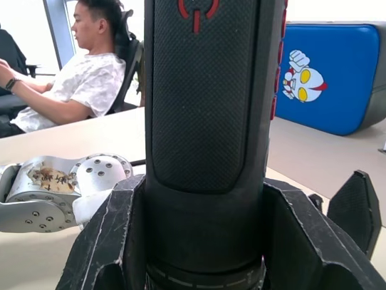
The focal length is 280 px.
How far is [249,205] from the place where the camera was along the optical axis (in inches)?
2.90

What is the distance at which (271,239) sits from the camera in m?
0.080

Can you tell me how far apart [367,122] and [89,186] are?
51.2 centimetres

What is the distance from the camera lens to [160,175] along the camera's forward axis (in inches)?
2.78

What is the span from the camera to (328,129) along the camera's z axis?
0.548 metres

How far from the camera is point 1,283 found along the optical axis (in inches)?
10.36

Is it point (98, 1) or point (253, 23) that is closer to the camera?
point (253, 23)

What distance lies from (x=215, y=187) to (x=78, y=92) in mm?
1236

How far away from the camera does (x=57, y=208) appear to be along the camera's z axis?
0.223 m

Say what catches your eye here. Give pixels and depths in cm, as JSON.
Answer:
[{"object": "seated person", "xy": [75, 75], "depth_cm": 123.0}]

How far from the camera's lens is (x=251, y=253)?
0.261 feet

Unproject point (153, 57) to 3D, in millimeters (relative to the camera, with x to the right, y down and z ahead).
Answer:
(-9, -20, 65)

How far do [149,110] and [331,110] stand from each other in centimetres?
54.1

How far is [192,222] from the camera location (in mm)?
72

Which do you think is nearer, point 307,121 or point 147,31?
point 147,31

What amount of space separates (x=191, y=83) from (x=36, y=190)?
20.3 centimetres

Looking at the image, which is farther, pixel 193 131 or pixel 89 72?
pixel 89 72

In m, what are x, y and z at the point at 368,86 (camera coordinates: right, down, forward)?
(0.293, -0.097, 0.475)
